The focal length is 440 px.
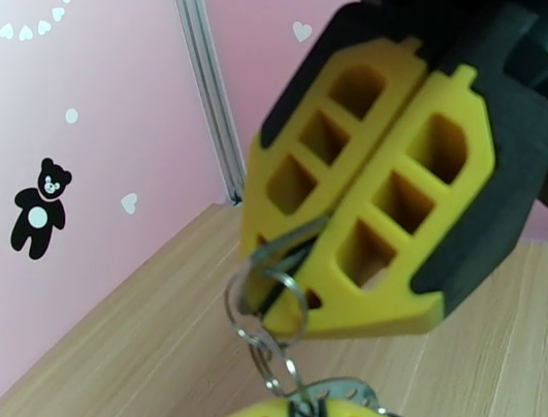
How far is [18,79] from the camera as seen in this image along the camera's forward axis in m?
0.530

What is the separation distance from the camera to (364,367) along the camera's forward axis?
1.455 feet

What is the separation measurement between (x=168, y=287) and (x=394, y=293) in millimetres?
634

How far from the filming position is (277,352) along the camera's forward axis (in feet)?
0.281

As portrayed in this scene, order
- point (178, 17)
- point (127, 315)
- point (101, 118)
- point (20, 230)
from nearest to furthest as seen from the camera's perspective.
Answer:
1. point (20, 230)
2. point (127, 315)
3. point (101, 118)
4. point (178, 17)

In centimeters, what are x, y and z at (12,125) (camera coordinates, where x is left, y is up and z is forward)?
(38.4, 11.7, 53.4)

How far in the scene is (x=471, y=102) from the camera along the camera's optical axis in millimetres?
67

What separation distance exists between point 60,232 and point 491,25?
66.9cm

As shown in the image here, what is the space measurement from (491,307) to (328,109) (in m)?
0.473

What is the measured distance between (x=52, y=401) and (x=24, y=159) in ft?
1.132

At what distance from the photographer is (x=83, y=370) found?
53.4 cm

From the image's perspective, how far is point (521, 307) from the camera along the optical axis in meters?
0.445

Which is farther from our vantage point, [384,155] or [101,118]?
[101,118]

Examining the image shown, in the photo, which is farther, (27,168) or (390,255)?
(27,168)

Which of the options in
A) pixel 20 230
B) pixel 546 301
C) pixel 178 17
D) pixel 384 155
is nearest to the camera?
pixel 384 155

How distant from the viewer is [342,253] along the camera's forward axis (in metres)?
0.080

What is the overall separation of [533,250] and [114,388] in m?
0.594

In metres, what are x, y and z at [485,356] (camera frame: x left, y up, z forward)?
(-0.224, -0.161, 0.405)

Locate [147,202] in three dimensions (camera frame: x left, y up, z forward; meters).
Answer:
(0.229, 0.010, 0.760)

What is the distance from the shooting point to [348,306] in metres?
0.077

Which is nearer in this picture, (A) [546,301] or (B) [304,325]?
(B) [304,325]

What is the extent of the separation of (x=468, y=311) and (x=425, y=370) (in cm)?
10.1

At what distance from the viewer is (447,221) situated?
0.223 ft
